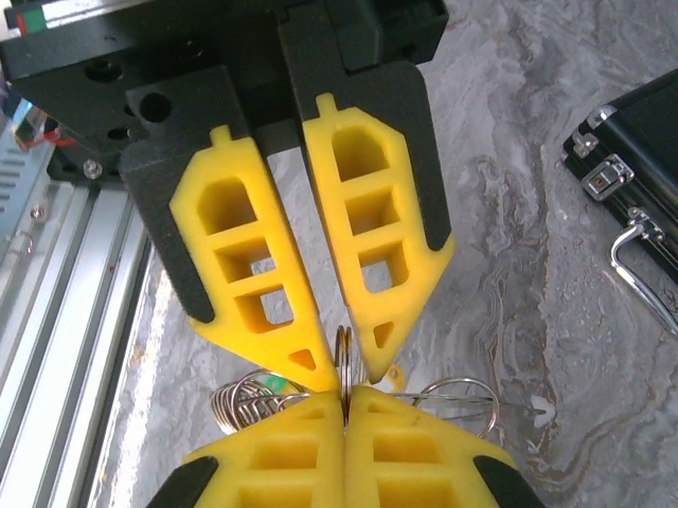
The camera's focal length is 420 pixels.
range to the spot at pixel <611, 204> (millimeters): 363
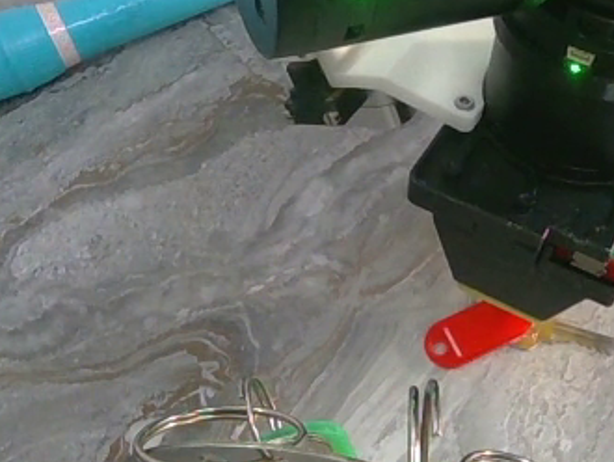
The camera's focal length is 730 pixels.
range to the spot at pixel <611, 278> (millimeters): 195
